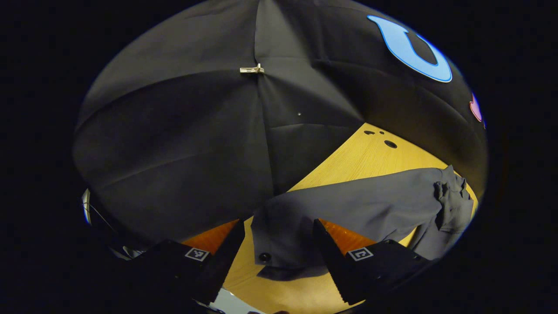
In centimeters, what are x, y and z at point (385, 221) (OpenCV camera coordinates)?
(18.4, 11.9, 16.8)

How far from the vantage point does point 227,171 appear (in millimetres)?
539

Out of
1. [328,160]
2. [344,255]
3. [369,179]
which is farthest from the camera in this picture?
[328,160]

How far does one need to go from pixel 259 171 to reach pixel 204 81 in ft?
1.525

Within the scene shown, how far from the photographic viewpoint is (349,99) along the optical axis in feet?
1.591

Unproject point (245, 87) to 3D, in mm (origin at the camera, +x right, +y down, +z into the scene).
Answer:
(-124, -304, 435)

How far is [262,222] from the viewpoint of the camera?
0.182 meters

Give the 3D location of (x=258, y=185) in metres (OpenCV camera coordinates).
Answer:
(-0.093, 0.129, 0.627)

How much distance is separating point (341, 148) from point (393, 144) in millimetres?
246

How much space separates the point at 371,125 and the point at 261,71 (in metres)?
0.539

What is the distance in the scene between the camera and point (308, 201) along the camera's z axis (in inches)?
8.77

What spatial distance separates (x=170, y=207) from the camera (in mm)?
446

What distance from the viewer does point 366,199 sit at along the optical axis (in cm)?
21.8

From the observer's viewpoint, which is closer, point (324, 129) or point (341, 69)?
point (341, 69)

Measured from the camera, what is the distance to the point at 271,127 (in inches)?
21.21

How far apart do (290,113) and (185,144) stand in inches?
16.66

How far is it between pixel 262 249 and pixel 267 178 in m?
0.488

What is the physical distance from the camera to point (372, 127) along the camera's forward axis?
1.680ft

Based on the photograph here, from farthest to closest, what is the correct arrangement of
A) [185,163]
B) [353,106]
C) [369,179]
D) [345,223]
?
1. [353,106]
2. [185,163]
3. [369,179]
4. [345,223]

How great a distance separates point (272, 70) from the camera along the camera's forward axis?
1.426 ft

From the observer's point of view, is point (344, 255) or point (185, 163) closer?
point (344, 255)

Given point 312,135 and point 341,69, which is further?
point 312,135

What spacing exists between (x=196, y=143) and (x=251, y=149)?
0.217 metres
